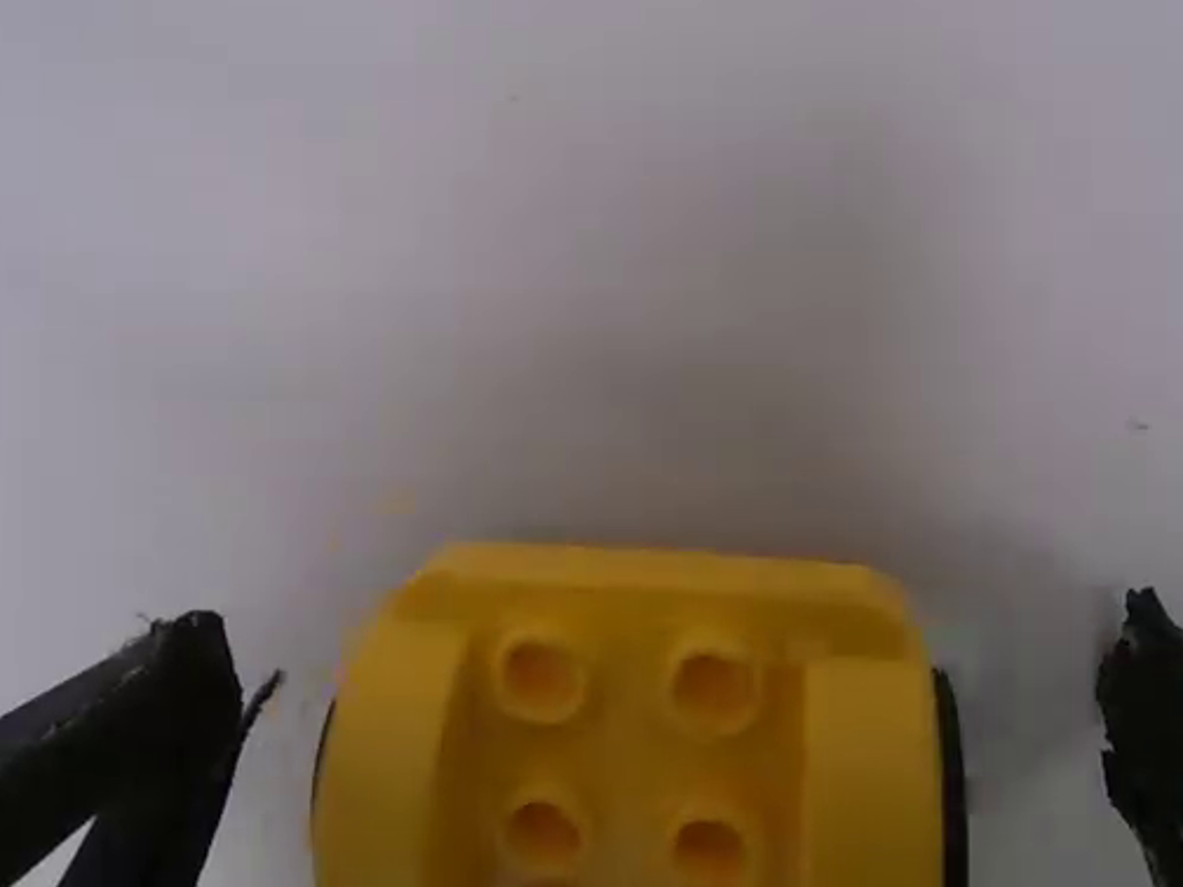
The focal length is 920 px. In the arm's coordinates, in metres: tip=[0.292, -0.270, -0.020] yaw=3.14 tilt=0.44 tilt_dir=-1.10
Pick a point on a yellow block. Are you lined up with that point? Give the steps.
Yellow block: pixel (630, 735)
Where the gripper would land: (665, 667)
Gap right in the image ≈ -0.002 m
Gap up in the image ≈ -0.003 m
Image right, in the arm's axes = (cos(yaw), sin(yaw)) = (cos(3.14), sin(3.14)) = (-1.000, 0.002)
Image up, in the arm's axes = (-sin(yaw), cos(yaw)) = (-0.002, -1.000)
Move = gap right · image right + gap up · image up = -0.002 · (-1.000, 0.002) + (-0.003) · (-0.002, -1.000) = (0.002, 0.003) m
New position = tip + move = (0.292, -0.270) + (0.002, 0.003) = (0.294, -0.267) m
Distance to move = √(0.002² + 0.003²) = 0.004 m
Lined up (within 0.02 m)? 0.004 < 0.02, so yes
